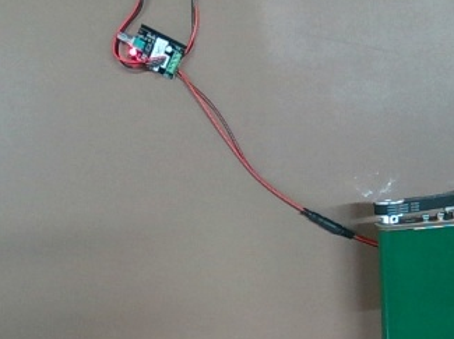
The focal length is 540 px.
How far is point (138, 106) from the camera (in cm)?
54.6
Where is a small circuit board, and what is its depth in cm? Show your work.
Location: (164, 53)
Edge pixels: (133, 40), (180, 63)
Span in the image = sqrt((180 - 133)^2 + (63 - 40)^2) = 52 px
Physical span: about 5.0 cm
Depth = focal length * physical span / span in the image = 540 * 5.0 / 52 = 51.9 cm
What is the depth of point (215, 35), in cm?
53.2
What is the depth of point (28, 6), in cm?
52.7
